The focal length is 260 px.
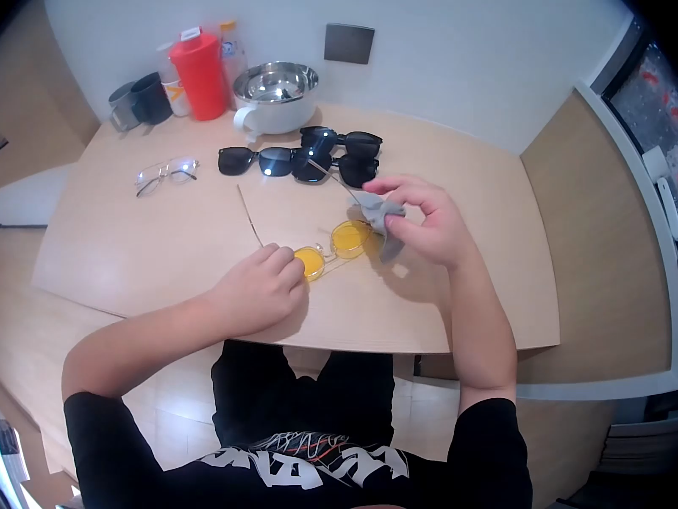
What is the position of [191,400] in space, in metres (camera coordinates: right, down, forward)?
(-0.685, 0.678, 0.937)

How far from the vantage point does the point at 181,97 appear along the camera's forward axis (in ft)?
1.284

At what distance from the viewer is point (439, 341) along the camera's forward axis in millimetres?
354

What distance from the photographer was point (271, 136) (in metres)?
0.450

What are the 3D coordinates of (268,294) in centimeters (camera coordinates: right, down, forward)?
(-7.2, 4.1, 26.0)

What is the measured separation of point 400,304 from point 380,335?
0.055 metres

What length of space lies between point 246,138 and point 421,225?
1.149 feet

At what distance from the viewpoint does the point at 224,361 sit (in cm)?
54.8

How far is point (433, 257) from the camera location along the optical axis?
269 mm

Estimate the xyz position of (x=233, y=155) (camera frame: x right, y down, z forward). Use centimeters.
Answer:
(-18.3, -17.8, 41.1)

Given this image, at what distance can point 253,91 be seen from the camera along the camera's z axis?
0.407 m

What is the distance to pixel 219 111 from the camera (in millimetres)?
450

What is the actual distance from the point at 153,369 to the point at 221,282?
0.451 ft

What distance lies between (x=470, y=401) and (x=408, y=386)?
34.52 inches

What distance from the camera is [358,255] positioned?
39.2 centimetres

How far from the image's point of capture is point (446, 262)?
0.272 meters

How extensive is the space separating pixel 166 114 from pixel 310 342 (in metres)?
0.581
